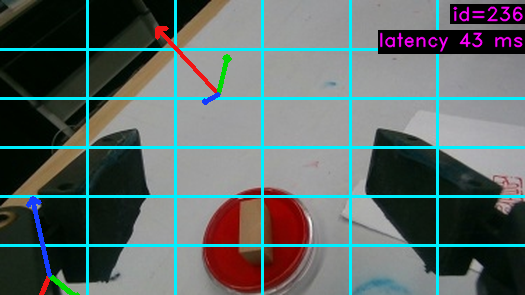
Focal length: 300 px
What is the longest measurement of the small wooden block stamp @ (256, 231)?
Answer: roughly 4.1 cm
